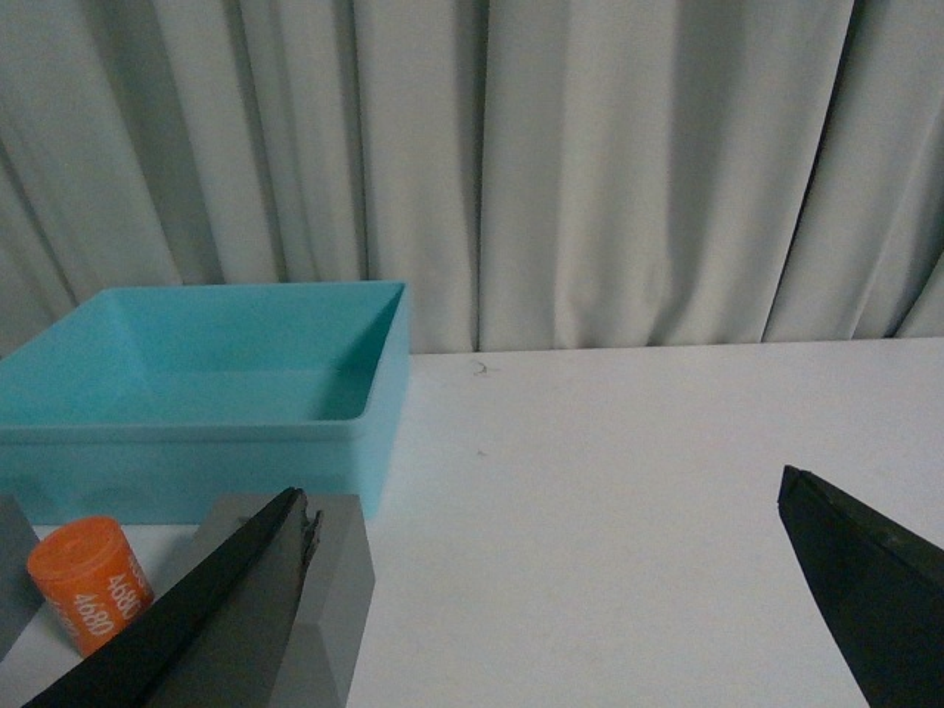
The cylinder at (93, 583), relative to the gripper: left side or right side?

left

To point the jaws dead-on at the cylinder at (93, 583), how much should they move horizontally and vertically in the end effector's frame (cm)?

left by 21.8 cm, down by 19.8 cm

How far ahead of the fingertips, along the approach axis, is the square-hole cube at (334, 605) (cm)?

12.5 cm

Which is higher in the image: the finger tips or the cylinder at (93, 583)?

the finger tips

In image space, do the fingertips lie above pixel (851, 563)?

yes

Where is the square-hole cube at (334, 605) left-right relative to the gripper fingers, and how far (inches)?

left by 3.2 in

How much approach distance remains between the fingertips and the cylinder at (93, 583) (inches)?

5.5 in

